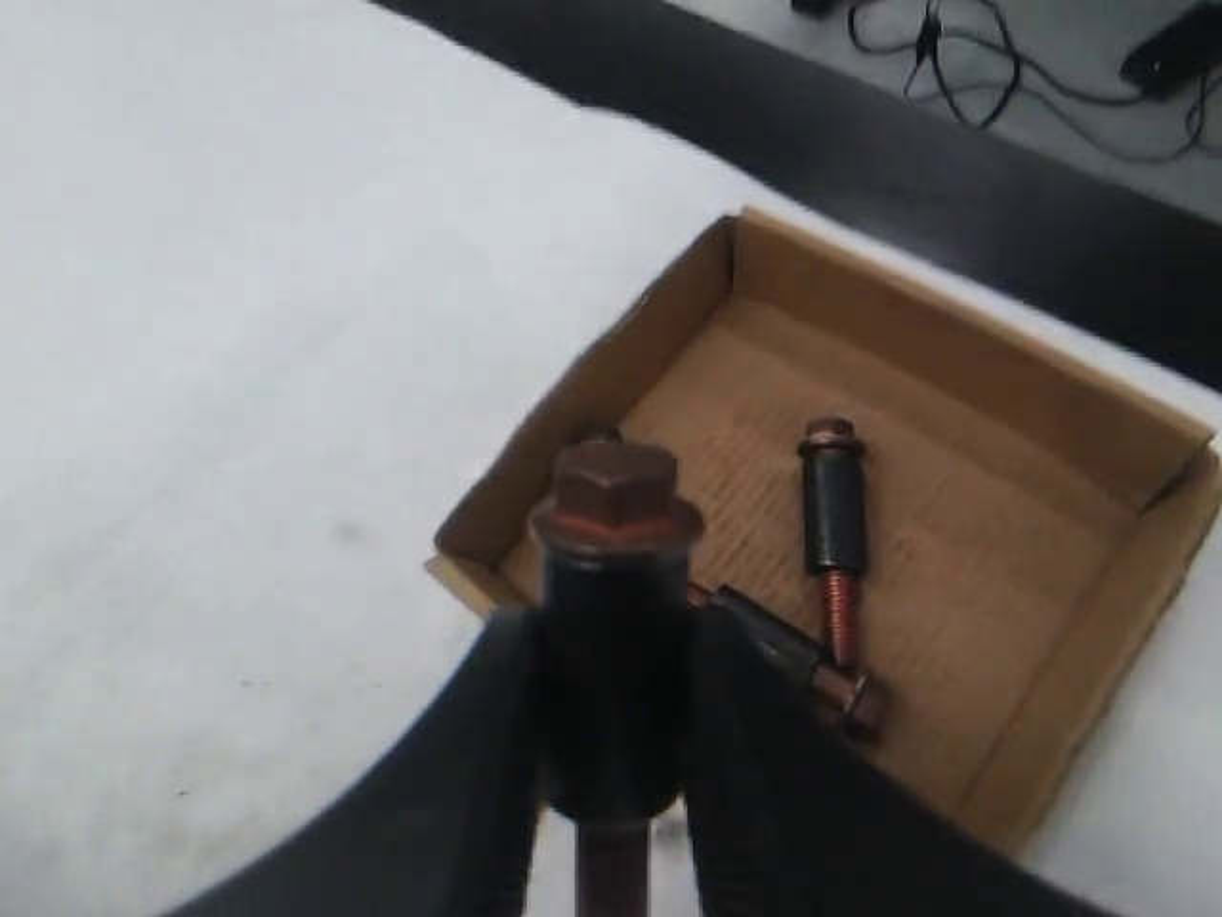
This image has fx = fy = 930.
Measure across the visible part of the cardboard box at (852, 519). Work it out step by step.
Actual size ~ 16.8 cm
Opposite edges: (559, 382), (1135, 652)
Size in pixels = sqrt((1135 - 559)**2 + (652 - 382)**2) = 636 px
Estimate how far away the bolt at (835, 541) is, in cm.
27.8
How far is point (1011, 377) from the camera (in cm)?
28.0
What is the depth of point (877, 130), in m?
0.367
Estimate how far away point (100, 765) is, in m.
0.289
